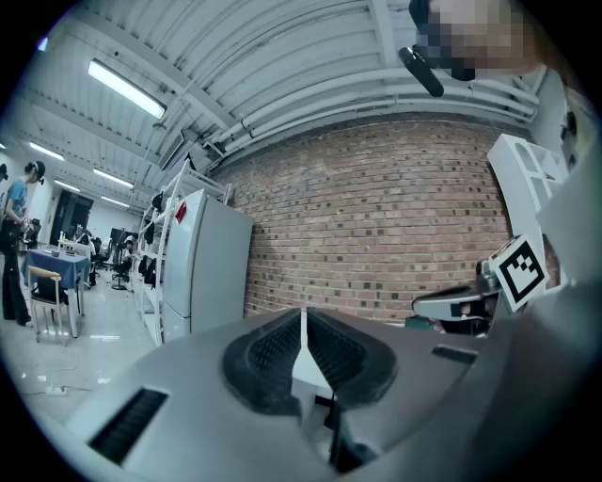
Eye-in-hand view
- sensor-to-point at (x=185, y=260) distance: 30 inches
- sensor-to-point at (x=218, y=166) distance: 79 inches
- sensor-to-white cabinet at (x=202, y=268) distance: 33 inches
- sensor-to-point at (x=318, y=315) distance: 4 inches
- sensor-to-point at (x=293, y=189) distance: 49 inches
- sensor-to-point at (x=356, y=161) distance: 41 inches
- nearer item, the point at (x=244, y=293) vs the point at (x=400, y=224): the point at (x=400, y=224)
